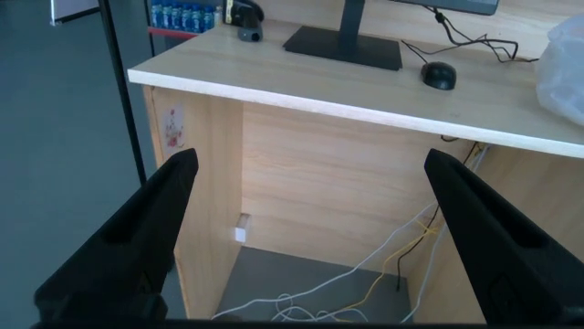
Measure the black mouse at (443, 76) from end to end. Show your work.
Real span ≈ 5.3 cm
Opposite edges: (422, 76), (455, 76)
Span in pixels = 455 - 422 = 33 px
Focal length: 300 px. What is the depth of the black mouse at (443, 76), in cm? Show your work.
Depth = focal length * real span / span in pixels = 300 * 5.3 / 33 = 48.2 cm
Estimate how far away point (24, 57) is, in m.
2.477
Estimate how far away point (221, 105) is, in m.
0.757
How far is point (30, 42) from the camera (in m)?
2.653
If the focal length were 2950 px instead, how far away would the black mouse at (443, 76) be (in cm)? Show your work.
Depth = focal length * real span / span in pixels = 2950 * 5.3 / 33 = 473.8 cm
